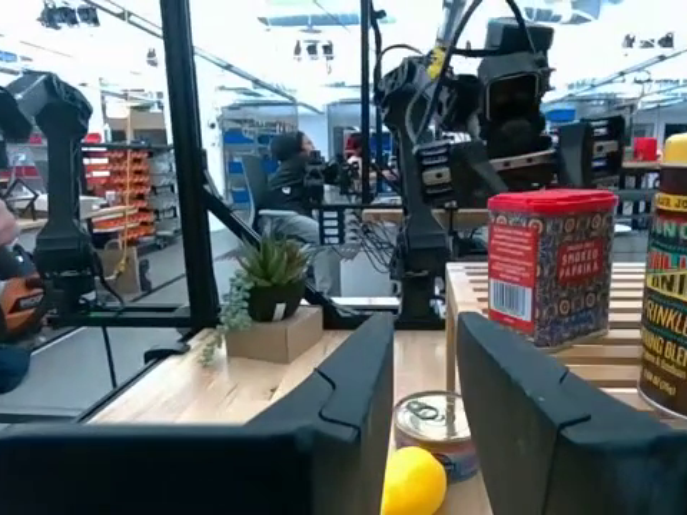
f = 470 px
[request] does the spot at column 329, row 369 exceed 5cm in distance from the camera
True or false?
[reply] True.
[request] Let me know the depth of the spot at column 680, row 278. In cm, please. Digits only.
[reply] 16
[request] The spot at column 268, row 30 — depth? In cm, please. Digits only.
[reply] 448
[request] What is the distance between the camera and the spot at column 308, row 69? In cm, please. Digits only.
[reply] 464
